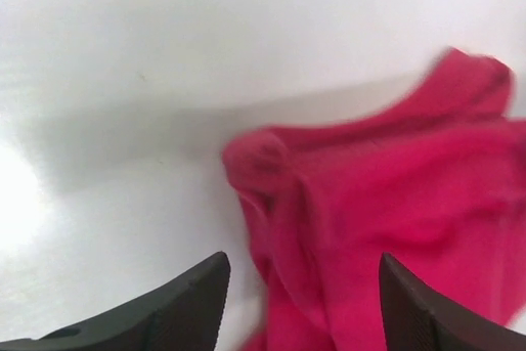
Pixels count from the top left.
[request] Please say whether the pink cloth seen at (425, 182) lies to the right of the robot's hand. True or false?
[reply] True.
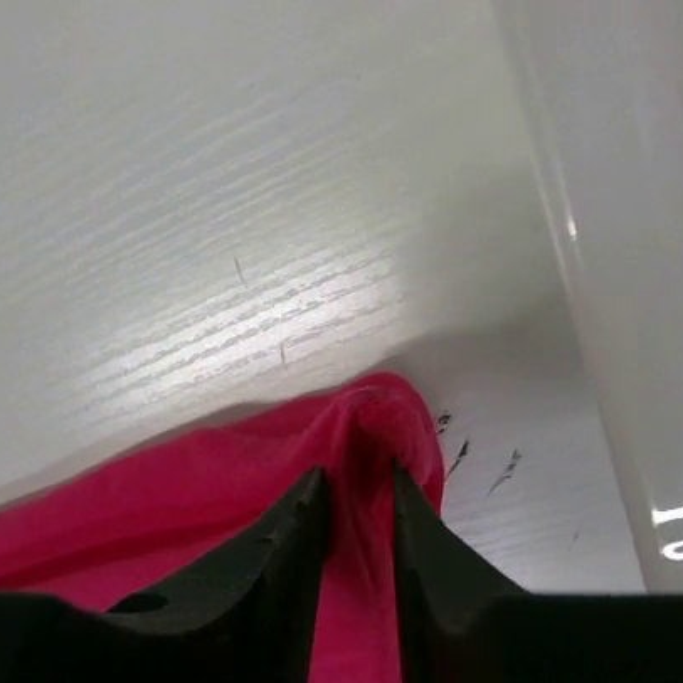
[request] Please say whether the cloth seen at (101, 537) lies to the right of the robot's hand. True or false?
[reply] False.
